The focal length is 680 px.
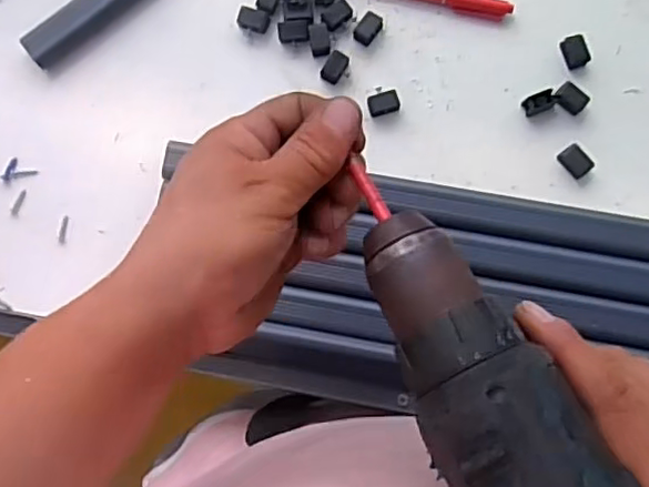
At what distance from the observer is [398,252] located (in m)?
0.272

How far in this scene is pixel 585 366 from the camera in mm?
270

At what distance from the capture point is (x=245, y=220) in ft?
0.919

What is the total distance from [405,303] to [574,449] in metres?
0.076

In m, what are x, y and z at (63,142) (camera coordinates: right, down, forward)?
(-0.196, -0.077, 0.504)

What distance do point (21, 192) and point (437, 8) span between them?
0.339 meters

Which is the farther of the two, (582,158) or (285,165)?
(582,158)

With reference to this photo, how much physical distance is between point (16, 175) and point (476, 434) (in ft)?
1.331

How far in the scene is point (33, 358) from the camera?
0.279 m

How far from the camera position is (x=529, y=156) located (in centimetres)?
49.2

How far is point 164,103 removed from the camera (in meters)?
0.500

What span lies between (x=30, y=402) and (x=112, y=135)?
27.2 cm

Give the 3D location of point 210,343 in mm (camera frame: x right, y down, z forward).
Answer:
(-51, 43, 306)

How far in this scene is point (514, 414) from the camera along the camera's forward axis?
239 mm

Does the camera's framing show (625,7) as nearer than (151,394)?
No

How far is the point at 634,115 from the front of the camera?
48.6cm

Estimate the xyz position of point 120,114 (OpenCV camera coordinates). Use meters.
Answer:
(-0.153, -0.098, 0.502)

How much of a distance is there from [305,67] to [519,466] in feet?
1.119

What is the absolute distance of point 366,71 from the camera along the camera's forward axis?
19.46 inches

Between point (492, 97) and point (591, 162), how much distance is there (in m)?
0.083
